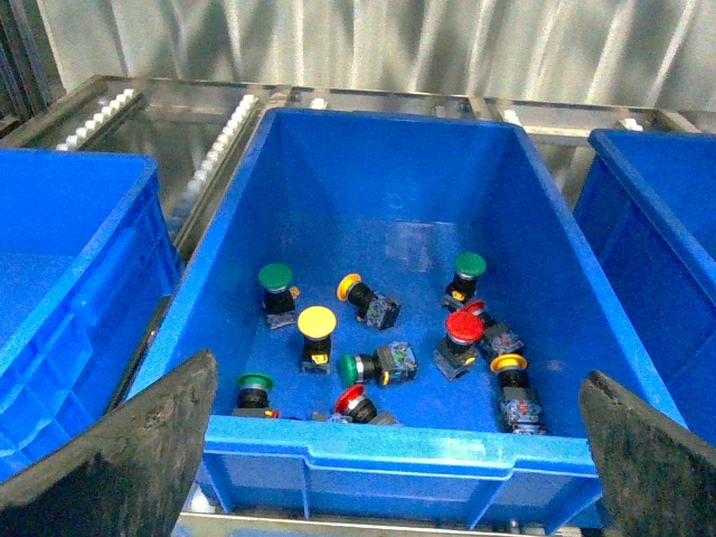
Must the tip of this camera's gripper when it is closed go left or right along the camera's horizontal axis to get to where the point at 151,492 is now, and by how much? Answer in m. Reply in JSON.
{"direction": "left", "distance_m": 0.044}

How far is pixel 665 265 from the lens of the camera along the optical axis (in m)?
0.448

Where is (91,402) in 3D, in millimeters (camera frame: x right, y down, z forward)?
(-241, 115, 400)

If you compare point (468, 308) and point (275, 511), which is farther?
point (468, 308)

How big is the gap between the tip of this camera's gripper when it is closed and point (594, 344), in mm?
321

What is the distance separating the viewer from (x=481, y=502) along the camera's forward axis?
320mm

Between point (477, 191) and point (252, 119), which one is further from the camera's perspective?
point (252, 119)

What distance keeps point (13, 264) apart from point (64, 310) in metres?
0.344

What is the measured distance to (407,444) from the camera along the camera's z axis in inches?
10.45

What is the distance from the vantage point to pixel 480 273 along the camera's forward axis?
1.795 ft

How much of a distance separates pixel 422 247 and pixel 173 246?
1.175 ft

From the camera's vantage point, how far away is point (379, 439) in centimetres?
26.7

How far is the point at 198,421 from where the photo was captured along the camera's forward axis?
0.291 feet

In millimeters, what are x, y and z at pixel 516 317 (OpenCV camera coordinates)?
(189, 50, 532)

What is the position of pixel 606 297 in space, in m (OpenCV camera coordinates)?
(0.205, 0.018, 0.366)

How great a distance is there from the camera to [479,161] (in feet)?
2.167

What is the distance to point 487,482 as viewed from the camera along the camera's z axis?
0.969ft

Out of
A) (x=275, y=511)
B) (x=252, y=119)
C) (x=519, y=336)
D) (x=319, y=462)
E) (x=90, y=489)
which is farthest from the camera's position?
(x=252, y=119)

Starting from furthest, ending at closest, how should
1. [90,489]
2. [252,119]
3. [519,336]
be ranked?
[252,119] → [519,336] → [90,489]

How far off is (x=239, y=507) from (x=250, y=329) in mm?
194

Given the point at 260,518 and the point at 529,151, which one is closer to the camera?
the point at 260,518

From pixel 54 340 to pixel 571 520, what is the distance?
43.4cm

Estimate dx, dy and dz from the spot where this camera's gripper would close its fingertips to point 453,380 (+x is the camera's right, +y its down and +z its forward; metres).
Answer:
(0.097, 0.096, 0.393)

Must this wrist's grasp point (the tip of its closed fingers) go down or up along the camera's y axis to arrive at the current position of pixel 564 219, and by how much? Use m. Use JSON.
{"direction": "up", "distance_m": 0.077}

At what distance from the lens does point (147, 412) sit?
0.077m

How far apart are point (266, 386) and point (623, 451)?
417mm

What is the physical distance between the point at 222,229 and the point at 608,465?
1.240ft
